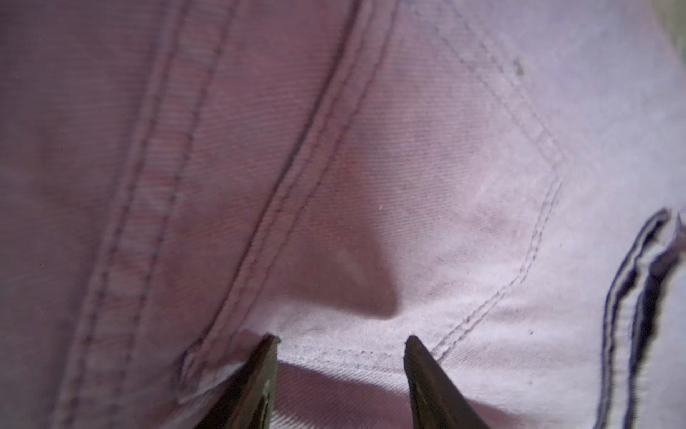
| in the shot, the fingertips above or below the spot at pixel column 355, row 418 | Above |
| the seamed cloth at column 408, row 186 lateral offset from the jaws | Right 2.6 centimetres |
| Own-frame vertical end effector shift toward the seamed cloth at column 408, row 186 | Up |
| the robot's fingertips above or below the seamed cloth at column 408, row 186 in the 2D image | Below |
